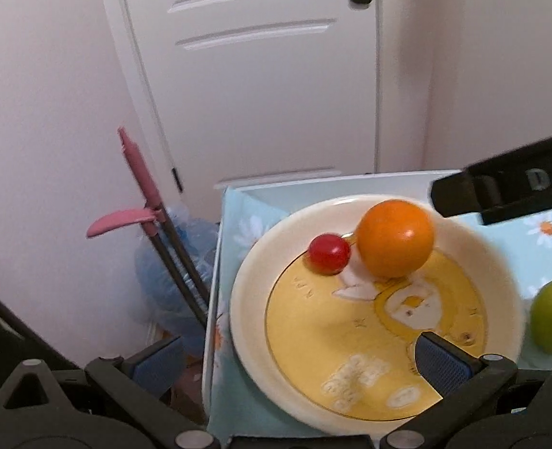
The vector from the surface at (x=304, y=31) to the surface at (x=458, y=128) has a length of 0.552 m.
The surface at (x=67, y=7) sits 0.694 m from the camera.
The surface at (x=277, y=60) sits 1.058 m from the camera.
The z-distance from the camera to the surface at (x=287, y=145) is 1.276 m.
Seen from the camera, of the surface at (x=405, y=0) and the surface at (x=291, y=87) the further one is the surface at (x=291, y=87).
